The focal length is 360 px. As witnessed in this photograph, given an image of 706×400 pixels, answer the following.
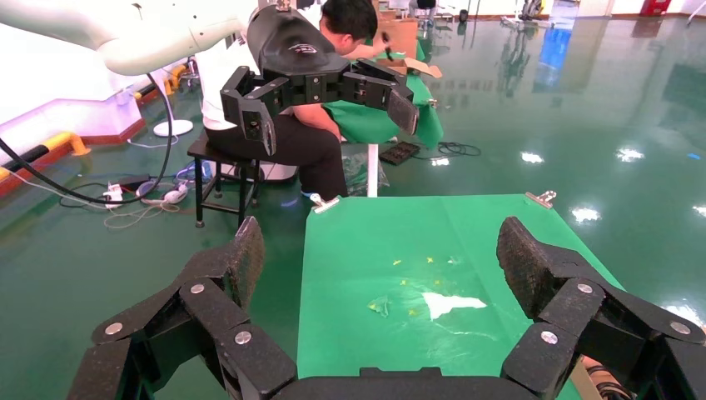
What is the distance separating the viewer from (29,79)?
2.25m

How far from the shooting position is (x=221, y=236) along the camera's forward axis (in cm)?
190.1

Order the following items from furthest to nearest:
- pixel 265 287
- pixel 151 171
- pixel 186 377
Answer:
pixel 151 171 > pixel 265 287 > pixel 186 377

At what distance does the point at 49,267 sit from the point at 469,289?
1.97 m

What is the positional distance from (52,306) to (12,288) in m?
0.25

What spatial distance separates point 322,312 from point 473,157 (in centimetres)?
206.1

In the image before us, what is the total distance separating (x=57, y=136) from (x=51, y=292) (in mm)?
1413

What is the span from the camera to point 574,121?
2.89 m

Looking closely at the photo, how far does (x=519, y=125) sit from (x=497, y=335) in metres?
2.61

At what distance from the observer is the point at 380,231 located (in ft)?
2.69

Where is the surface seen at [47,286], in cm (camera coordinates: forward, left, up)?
(162.2, 138.8, -37.1)

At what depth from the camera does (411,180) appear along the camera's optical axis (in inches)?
87.21

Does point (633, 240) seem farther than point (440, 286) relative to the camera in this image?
Yes

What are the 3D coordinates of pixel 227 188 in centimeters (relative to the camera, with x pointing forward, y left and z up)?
(222.3, 78.2, 9.4)

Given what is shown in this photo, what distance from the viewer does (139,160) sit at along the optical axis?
2525 millimetres

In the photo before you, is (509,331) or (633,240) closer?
(509,331)

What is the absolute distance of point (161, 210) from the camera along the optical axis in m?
2.09

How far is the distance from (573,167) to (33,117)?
3500mm

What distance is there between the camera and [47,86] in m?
2.38

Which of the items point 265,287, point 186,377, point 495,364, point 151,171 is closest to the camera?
point 495,364

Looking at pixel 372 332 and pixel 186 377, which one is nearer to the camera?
pixel 372 332

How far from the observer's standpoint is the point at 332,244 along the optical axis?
786 millimetres

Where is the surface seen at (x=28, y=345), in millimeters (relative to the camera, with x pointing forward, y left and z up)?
(1379, 1251, -541)
